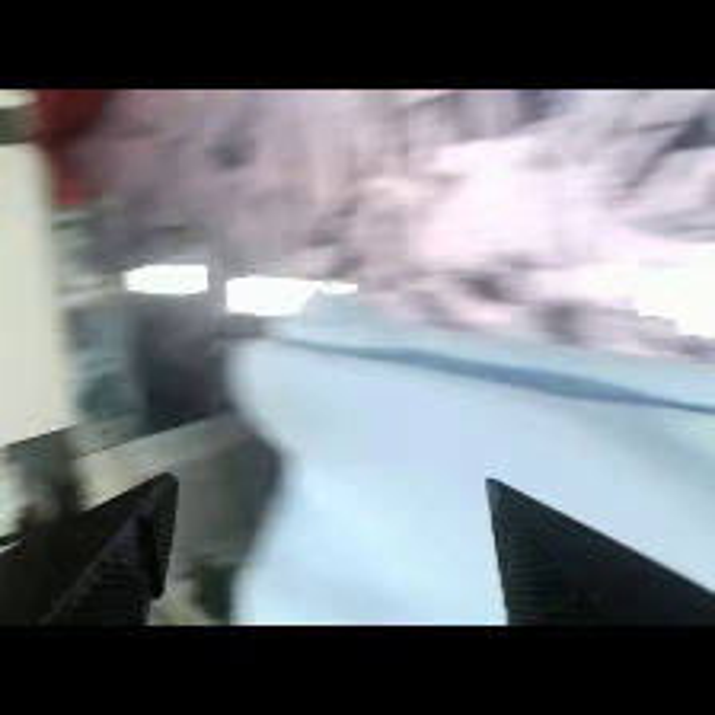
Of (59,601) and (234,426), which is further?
(234,426)

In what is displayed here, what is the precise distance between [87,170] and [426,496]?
0.435 m

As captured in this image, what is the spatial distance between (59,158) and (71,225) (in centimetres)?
6.0

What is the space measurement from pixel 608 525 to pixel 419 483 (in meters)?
0.102

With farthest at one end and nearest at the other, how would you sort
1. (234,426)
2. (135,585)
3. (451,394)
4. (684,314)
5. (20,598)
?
(234,426), (451,394), (684,314), (135,585), (20,598)

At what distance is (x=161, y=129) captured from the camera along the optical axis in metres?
0.487

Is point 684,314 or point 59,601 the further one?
point 684,314

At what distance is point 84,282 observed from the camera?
0.707 meters

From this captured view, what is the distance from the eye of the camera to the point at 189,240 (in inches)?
19.52

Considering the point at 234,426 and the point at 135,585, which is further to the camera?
the point at 234,426

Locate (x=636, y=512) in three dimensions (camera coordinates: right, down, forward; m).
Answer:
(0.116, 0.041, 0.261)

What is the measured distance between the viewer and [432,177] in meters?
0.298

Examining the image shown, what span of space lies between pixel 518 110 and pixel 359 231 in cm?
10.3

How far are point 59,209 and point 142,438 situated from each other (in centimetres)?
24.1

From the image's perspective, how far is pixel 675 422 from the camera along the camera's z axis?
0.239 meters

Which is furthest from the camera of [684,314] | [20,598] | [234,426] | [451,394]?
[234,426]

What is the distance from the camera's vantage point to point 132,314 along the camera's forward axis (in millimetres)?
623

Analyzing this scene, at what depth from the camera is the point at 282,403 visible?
1.460ft

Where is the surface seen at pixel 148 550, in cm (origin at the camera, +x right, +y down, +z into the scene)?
(-3.8, 3.6, 17.0)

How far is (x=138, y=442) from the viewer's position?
0.692 meters

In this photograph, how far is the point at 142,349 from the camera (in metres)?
0.624

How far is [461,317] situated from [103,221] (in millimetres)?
414

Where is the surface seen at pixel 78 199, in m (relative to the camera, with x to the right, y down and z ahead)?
(-0.210, -0.178, 0.661)
